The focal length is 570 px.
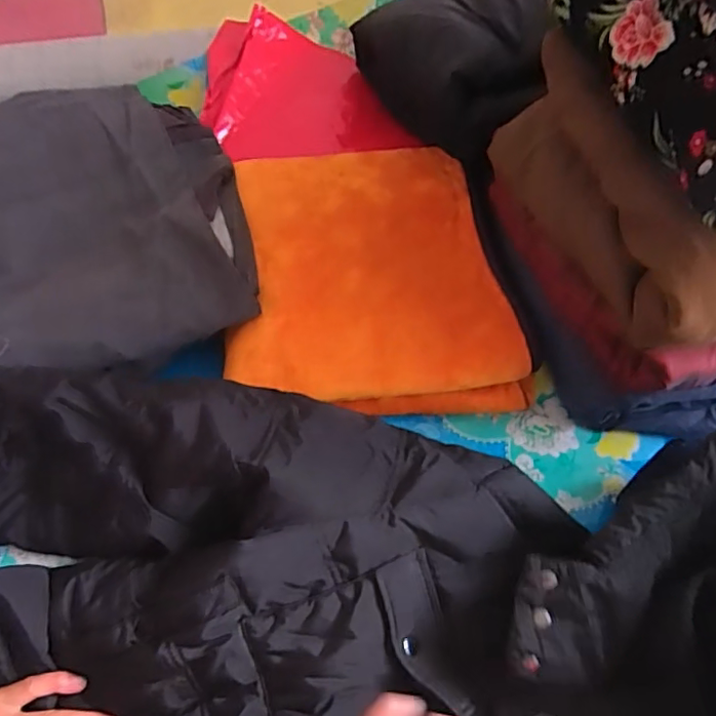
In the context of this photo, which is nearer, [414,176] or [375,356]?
[375,356]

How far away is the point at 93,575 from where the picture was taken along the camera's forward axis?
17.63 inches

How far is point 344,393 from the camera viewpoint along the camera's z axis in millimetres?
533

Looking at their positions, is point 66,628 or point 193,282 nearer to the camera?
point 66,628

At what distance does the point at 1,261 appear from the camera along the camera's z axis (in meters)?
0.581

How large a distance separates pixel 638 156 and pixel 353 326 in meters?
0.259

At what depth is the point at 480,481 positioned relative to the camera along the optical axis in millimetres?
449

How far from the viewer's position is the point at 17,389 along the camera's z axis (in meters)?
0.461

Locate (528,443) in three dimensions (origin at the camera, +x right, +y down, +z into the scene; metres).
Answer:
(0.161, 0.084, 0.553)

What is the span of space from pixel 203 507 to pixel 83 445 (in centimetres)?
11.5

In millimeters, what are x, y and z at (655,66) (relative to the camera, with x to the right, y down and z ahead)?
(193, -188, 409)

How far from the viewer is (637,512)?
407mm

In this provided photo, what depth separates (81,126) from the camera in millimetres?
664

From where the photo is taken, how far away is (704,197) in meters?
0.381

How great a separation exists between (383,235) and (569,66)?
0.728 ft

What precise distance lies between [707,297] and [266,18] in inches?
25.88

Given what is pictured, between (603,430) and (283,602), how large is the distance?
34.5 centimetres

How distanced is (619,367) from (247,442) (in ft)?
1.031

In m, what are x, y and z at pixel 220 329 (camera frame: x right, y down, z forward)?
(-0.132, -0.025, 0.535)

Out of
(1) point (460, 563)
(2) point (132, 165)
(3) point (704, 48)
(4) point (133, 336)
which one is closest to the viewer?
(3) point (704, 48)

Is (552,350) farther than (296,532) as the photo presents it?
Yes

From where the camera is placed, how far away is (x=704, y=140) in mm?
382

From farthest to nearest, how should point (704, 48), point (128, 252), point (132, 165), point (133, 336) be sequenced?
1. point (132, 165)
2. point (128, 252)
3. point (133, 336)
4. point (704, 48)
